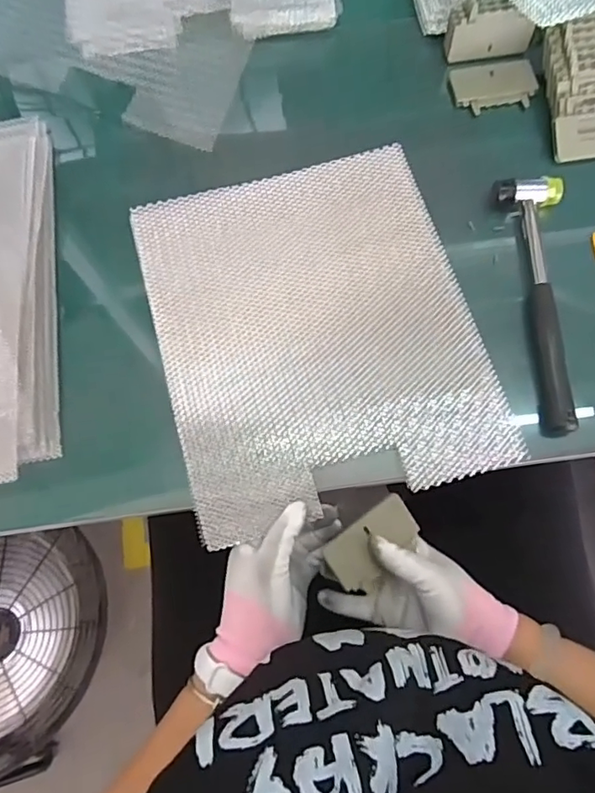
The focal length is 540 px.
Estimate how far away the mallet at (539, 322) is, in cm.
49.0
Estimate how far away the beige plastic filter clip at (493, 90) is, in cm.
56.4
